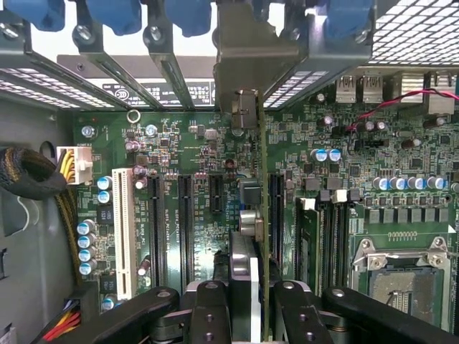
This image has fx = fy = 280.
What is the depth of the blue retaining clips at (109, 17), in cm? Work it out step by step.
Actual span ≈ 1.2 cm
Opposite edges: (92, 17), (141, 17)
Span in pixels = 141 - 92 = 49 px
Distance = focal length * actual span / span in pixels = 280 * 1.2 / 49 = 6.9 cm
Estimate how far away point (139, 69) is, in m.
0.102
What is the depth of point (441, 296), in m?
0.209
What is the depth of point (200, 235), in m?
0.196
